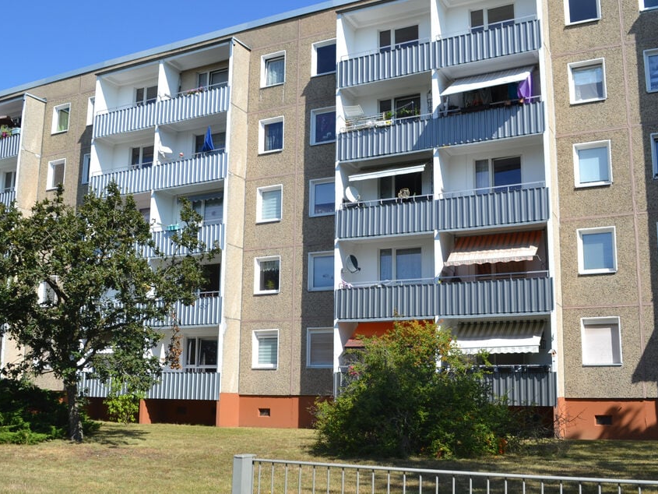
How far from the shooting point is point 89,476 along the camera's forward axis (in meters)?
15.6

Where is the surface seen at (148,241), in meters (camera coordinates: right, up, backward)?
(-4.79, 0.13, -21.72)

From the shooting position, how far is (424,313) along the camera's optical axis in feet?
87.0

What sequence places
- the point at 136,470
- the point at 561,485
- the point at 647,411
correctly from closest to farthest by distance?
the point at 561,485 < the point at 136,470 < the point at 647,411

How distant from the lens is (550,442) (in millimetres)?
20926

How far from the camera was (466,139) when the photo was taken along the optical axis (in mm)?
27052

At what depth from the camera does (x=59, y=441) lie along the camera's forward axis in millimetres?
21122

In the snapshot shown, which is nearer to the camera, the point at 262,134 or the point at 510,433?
the point at 510,433

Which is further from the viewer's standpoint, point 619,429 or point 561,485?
point 619,429

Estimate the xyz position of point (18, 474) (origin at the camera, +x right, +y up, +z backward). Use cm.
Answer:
(-601, -439, -1578)

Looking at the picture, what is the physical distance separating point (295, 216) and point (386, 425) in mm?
14280

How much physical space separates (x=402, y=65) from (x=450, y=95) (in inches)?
78.7

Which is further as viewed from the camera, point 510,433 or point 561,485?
point 510,433

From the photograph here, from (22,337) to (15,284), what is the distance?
158cm

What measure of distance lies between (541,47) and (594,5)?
9.91 feet

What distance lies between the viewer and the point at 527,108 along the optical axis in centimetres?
2623

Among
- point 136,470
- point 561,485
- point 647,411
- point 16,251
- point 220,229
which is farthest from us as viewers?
point 220,229

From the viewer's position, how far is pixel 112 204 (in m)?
21.5

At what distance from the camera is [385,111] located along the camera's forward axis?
30533mm

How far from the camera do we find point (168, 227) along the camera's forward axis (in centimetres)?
3276

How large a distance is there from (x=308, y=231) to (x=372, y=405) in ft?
44.3

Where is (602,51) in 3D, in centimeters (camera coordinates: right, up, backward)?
(896, 639, -2704)

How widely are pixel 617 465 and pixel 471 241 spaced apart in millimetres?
11647
